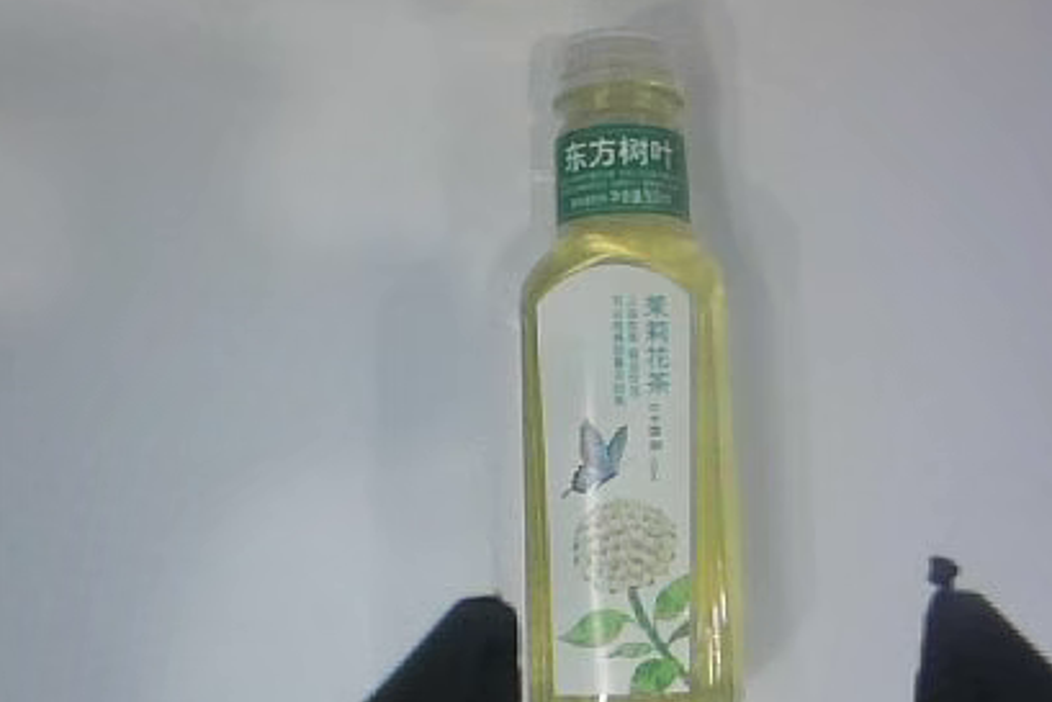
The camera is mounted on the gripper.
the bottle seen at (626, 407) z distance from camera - 354 millimeters
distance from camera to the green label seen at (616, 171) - 375 millimeters
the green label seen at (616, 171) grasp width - 37 millimeters
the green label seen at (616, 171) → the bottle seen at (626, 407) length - 73 millimeters
